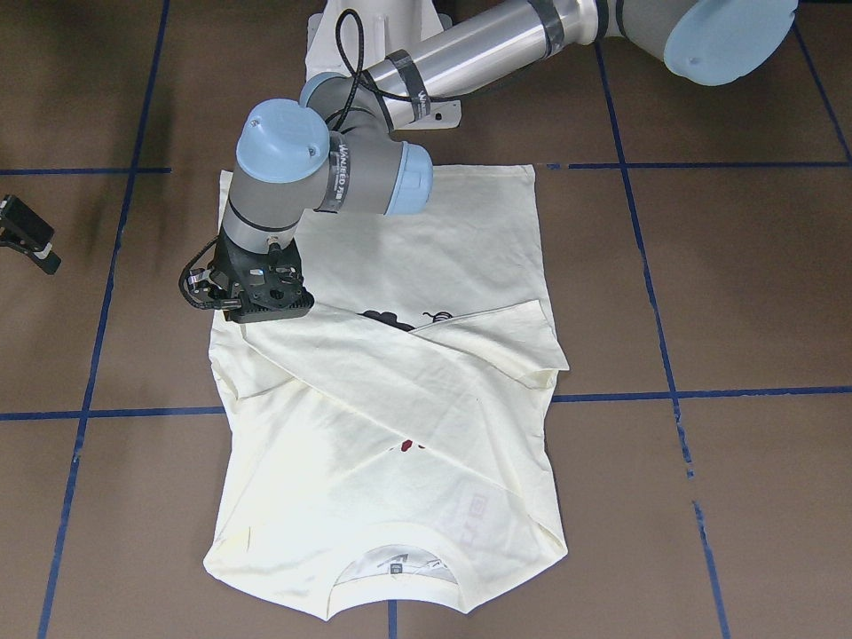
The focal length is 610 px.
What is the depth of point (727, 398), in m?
0.857
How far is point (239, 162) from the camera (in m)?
0.570
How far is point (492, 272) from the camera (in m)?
0.920
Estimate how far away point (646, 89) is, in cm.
109.9
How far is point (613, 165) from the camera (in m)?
1.020
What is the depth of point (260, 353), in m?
0.828
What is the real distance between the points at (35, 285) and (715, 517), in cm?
98.6
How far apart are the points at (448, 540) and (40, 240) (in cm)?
56.8
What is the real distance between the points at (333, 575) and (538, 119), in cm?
79.4
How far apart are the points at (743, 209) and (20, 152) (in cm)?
117.0
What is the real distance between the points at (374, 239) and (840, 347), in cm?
70.9
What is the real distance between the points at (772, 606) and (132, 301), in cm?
93.6
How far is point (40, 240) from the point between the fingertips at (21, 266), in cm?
9.3
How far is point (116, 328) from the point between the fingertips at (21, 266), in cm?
17.8
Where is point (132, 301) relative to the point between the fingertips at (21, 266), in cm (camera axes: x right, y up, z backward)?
4.0, -3.3, -17.9
